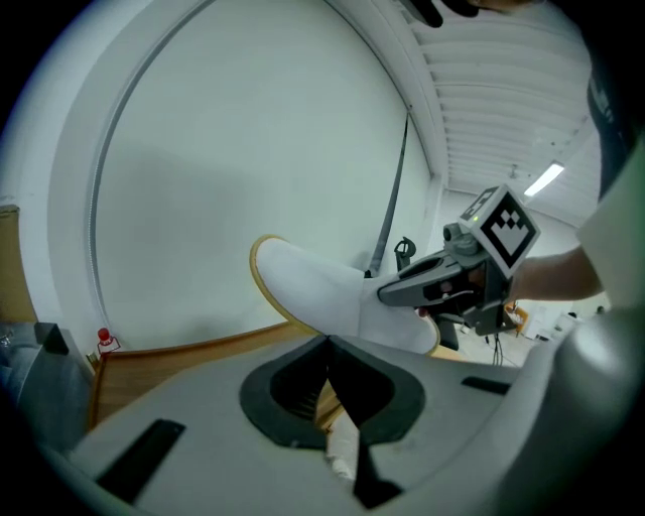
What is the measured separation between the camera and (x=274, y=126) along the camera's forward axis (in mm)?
451

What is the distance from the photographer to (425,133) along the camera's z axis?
153.3 centimetres

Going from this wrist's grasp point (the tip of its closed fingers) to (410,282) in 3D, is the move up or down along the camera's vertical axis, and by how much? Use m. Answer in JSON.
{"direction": "up", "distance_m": 0.026}

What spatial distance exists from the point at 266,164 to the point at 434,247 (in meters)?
3.992

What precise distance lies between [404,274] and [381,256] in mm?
1402

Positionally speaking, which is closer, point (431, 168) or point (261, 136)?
point (261, 136)

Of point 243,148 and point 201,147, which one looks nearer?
point 201,147

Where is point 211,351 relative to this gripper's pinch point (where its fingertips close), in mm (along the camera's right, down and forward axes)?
(-312, 199, 208)

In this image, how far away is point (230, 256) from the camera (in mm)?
482

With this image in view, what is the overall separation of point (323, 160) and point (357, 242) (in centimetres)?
62.9

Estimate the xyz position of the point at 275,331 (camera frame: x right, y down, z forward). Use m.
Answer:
(-0.164, 0.250, 0.480)

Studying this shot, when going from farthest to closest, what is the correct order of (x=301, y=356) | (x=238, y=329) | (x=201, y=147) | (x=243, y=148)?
(x=238, y=329) → (x=243, y=148) → (x=201, y=147) → (x=301, y=356)

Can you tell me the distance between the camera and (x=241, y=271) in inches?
20.76

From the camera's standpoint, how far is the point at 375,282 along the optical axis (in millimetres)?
200

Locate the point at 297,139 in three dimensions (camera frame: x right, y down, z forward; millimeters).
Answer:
(-108, -497, 537)

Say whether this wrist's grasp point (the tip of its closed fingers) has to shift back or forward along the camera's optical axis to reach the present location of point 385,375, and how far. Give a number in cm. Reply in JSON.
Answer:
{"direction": "back", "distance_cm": 5.7}

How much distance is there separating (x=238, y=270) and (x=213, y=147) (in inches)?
16.58

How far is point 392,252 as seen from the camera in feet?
5.580

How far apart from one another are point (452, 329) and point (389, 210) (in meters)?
1.246

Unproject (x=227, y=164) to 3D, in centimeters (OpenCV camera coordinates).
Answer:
(-30.5, -29.7, 39.0)

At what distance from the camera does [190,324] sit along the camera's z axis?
1.326 ft

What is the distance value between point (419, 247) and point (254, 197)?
10.327 feet

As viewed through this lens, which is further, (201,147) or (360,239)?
(360,239)

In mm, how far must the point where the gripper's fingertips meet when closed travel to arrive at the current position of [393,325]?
115

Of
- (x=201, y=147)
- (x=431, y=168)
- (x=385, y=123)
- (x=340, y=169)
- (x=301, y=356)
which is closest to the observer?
(x=301, y=356)

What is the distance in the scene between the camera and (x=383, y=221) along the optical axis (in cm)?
140.7

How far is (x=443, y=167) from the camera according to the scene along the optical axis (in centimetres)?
228.4
